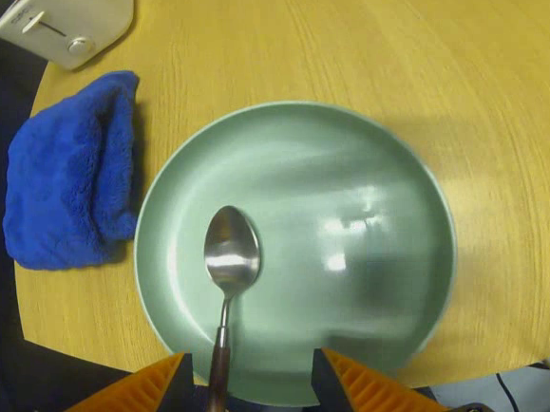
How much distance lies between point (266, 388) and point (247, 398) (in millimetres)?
13

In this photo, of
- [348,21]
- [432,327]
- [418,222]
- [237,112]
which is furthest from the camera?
[348,21]

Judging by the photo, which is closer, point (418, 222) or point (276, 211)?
point (418, 222)

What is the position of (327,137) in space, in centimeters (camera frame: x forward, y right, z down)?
(18.1, 3.1, -4.7)

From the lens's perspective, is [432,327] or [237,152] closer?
[432,327]

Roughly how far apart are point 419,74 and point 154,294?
0.26 meters

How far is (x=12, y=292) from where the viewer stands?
13.63 inches

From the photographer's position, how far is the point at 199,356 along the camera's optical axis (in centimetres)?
17.0

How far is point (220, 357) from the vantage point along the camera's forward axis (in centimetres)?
15.5

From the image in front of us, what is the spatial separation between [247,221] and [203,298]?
6.4 centimetres

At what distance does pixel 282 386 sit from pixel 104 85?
280 millimetres

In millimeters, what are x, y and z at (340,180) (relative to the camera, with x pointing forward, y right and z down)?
(180, 38, -17)

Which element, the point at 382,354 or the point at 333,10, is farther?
the point at 333,10

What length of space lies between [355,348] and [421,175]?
114 millimetres

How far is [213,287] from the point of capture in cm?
18.9

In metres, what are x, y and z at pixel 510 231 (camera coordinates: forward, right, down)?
(0.151, 0.145, 0.013)

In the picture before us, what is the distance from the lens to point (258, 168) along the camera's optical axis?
0.642 feet

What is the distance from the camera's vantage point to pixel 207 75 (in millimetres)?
241

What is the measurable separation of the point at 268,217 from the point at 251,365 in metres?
0.11

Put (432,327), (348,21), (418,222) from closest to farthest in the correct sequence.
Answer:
(432,327), (418,222), (348,21)

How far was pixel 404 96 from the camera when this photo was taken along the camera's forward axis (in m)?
0.19

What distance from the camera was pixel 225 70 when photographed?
237 millimetres

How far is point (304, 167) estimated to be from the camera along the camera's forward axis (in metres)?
0.19
